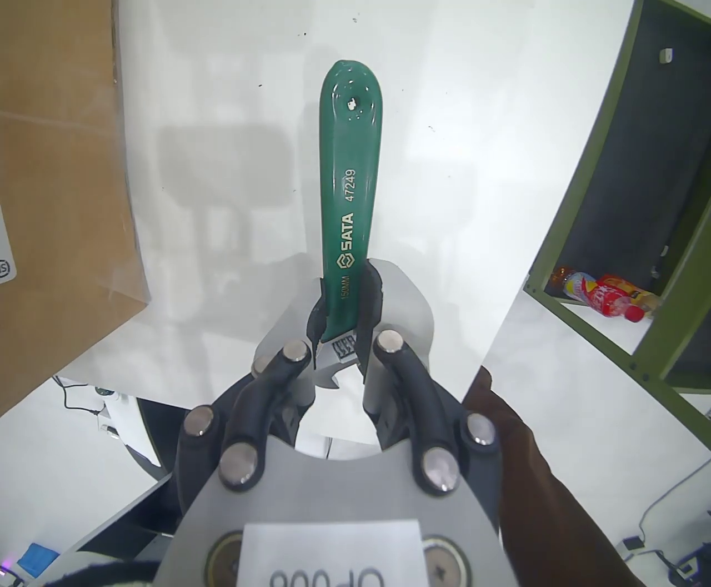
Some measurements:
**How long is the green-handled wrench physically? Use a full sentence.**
At its longest, the green-handled wrench measures roughly 11.1 cm.

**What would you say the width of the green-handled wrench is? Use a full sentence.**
The width of the green-handled wrench is 2.1 cm.

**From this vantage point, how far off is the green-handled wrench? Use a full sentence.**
The distance from the camera to the green-handled wrench is 9.9 cm.

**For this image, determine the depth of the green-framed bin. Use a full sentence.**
Relative to the camera, the green-framed bin sits at a depth of 55.2 cm.

